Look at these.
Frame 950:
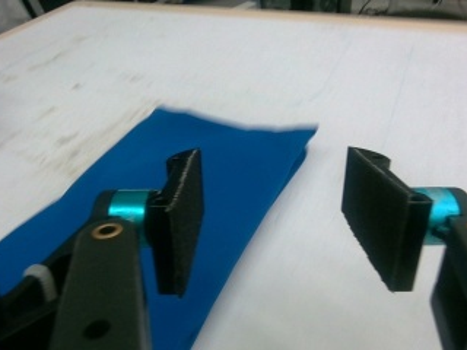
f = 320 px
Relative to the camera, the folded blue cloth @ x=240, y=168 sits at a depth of 24.8 centimetres.
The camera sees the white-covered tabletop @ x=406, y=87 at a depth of 30.5 centimetres.
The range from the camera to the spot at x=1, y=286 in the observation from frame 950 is 21.2 centimetres.
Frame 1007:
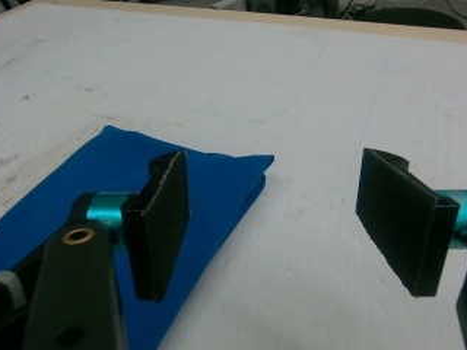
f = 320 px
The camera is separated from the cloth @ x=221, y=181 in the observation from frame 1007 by 22.6 centimetres.
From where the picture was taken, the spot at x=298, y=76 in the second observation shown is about 32.9 centimetres away.
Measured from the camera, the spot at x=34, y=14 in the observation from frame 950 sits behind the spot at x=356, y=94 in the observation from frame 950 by 144.8 centimetres.
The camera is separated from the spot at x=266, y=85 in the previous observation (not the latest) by 34.5 centimetres.
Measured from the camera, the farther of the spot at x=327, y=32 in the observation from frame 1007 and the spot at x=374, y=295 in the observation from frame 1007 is the spot at x=327, y=32 in the observation from frame 1007.
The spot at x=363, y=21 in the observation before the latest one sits 42.6 centimetres from the camera.
